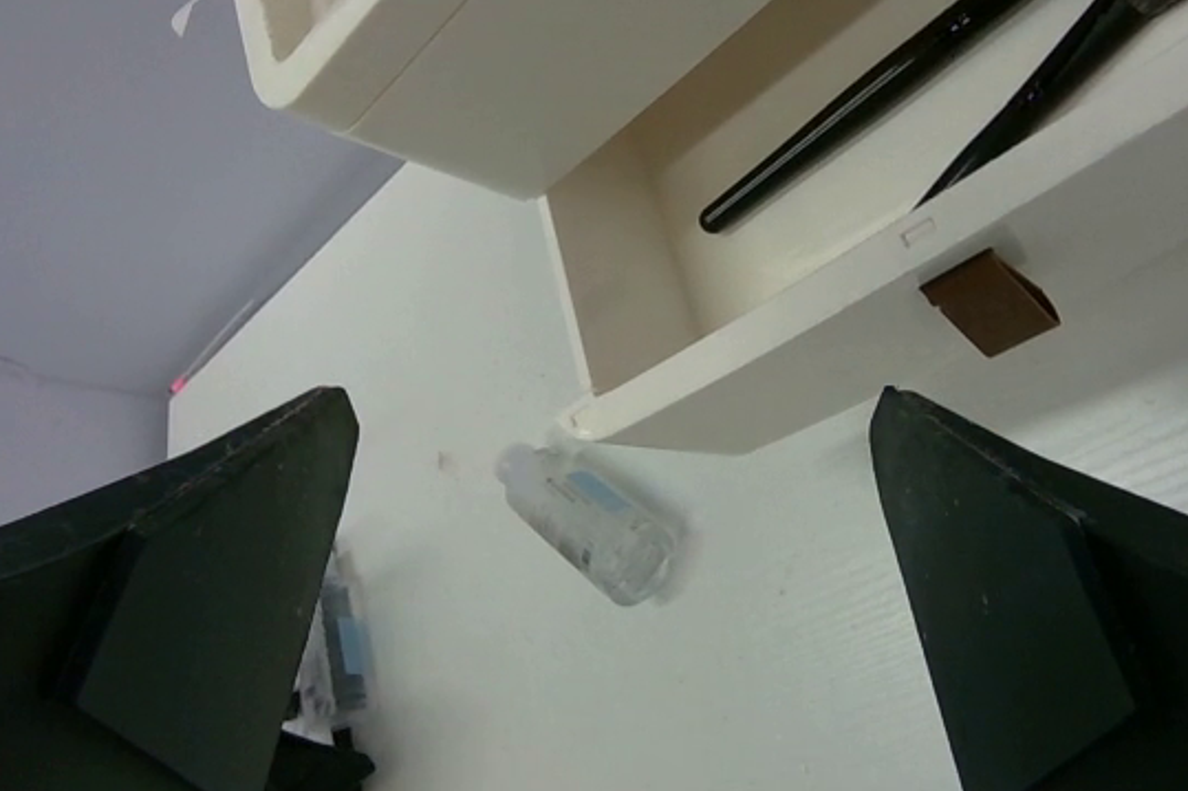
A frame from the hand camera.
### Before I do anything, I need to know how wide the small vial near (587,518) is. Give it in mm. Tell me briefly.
The small vial near (587,518) measures 41 millimetres across.

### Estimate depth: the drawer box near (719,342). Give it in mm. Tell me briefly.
Along the camera's viewing axis, the drawer box near (719,342) is 244 millimetres out.

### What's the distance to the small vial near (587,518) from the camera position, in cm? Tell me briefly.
The small vial near (587,518) sits 42.1 centimetres from the camera.

